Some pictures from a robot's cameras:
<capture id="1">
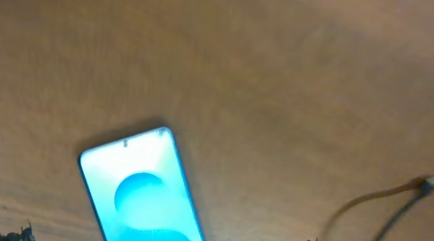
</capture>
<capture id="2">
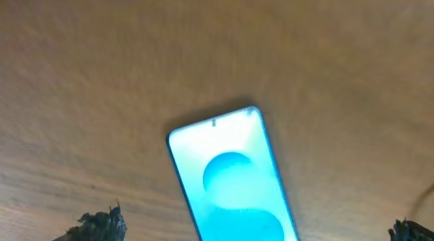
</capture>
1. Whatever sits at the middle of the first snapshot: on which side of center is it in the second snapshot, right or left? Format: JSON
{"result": "right"}
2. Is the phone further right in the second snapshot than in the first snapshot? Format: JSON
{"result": "yes"}
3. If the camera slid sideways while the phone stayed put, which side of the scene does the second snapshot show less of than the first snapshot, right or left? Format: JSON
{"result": "right"}
